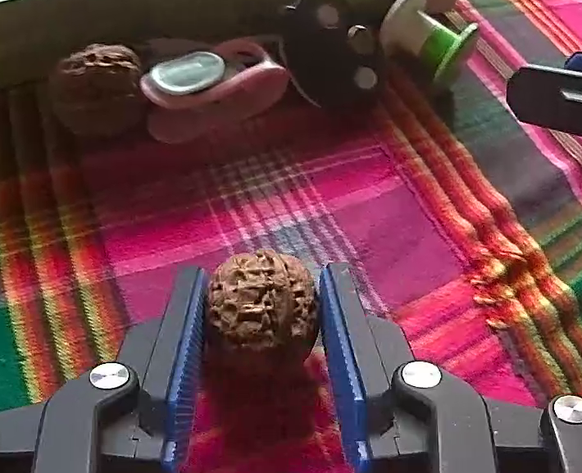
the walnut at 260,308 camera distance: 10.6 centimetres.
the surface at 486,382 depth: 13.2 centimetres.
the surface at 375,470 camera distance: 7.0 centimetres.
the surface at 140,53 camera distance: 14.9 centimetres.
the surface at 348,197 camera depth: 15.7 centimetres.
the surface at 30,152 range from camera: 14.3 centimetres.
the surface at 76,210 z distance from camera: 13.7 centimetres.
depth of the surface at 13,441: 6.6 centimetres.
